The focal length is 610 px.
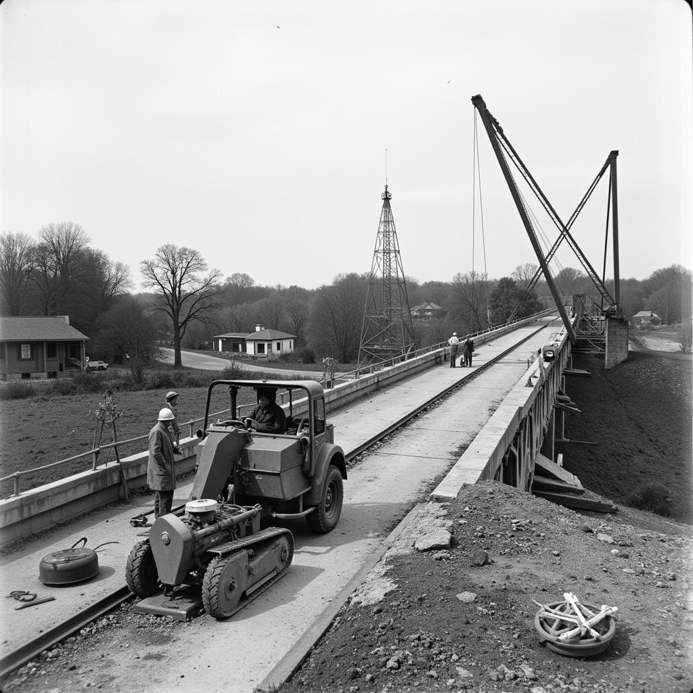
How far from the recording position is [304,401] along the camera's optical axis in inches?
678

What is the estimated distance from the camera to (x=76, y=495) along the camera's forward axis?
9.38 meters

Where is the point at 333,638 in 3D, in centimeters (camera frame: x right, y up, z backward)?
(-12, -286, -594)

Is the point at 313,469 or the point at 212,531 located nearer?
the point at 212,531

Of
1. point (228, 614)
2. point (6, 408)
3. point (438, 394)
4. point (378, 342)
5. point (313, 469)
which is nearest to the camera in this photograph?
point (228, 614)

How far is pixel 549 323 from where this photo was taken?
257 feet

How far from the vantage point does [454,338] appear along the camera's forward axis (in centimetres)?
3198

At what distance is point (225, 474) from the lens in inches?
301

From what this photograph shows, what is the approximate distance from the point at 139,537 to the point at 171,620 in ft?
7.04

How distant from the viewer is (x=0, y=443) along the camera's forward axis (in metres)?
19.3

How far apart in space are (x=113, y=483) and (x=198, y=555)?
451 cm

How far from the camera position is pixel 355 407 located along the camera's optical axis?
66.4 feet

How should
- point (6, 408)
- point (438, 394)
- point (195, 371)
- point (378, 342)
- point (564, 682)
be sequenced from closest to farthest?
point (564, 682) → point (438, 394) → point (6, 408) → point (195, 371) → point (378, 342)

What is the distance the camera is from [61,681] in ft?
17.8

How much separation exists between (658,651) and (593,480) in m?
27.5

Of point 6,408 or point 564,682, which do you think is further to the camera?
point 6,408

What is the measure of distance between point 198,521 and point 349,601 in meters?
1.89

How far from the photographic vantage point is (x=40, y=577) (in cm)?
720

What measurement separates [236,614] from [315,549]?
2087mm

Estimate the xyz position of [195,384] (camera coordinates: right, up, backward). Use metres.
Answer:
(-10.33, -2.62, -41.66)

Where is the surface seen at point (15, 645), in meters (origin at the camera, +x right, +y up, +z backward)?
(-3.20, -2.89, -5.88)

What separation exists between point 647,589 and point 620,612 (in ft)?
3.17

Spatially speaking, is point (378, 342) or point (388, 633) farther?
point (378, 342)
